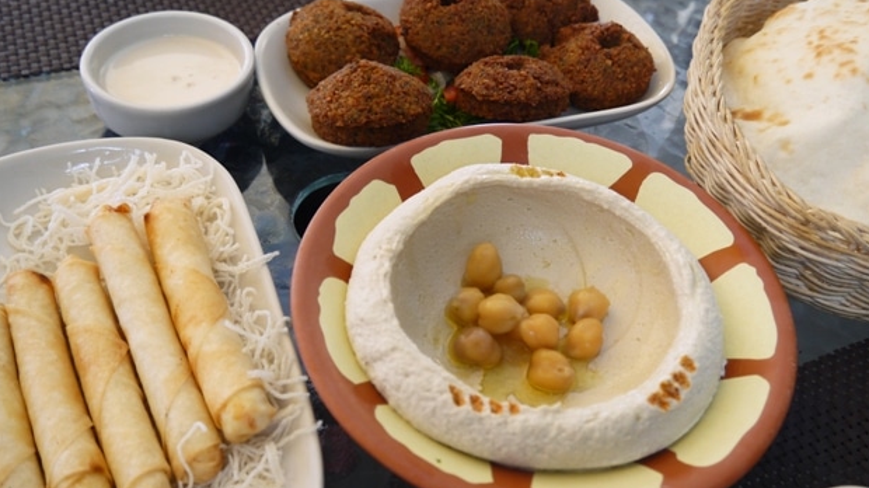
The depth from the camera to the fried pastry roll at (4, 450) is 0.329 metres.
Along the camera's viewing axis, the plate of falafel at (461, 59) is 0.505 metres out.
